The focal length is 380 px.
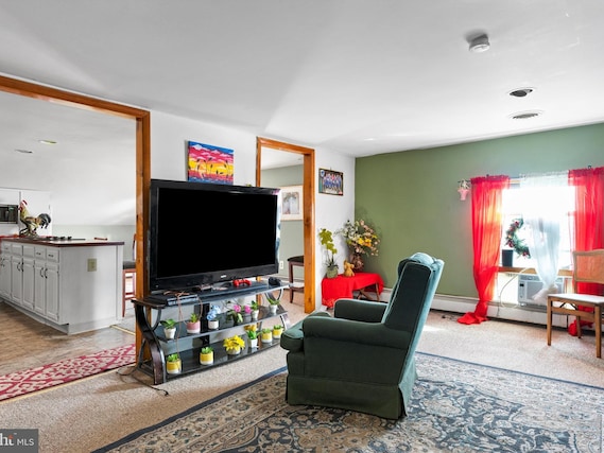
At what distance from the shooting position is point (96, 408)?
2580mm

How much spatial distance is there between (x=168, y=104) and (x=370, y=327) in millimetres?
2563

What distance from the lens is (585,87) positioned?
122 inches

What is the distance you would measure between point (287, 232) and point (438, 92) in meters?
4.33

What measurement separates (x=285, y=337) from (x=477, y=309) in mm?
3328

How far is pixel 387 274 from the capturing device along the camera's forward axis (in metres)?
5.86

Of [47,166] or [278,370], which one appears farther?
[47,166]

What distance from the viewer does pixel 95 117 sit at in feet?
12.3

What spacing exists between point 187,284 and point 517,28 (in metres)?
3.00

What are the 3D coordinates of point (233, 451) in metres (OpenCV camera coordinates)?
(-0.37, 1.22, 2.05)

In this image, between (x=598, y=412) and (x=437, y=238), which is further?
(x=437, y=238)

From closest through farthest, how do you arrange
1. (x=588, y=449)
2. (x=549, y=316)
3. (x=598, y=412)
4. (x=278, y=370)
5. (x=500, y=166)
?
(x=588, y=449) → (x=598, y=412) → (x=278, y=370) → (x=549, y=316) → (x=500, y=166)

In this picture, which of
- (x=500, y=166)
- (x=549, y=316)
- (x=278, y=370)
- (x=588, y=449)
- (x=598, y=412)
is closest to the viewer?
(x=588, y=449)

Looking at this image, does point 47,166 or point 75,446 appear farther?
point 47,166

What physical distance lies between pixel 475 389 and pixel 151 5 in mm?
3199

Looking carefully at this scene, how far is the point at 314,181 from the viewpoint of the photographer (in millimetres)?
5358

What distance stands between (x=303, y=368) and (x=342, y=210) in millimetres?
3680

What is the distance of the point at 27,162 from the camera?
525cm

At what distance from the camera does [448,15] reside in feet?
6.56

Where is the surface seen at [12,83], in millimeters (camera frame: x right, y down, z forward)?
(-2038, -1008, 2683)

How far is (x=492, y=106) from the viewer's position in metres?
3.58

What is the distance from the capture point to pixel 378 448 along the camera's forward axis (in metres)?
2.06

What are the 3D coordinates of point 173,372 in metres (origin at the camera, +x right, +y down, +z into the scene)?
(-1.04, 1.18, 3.07)
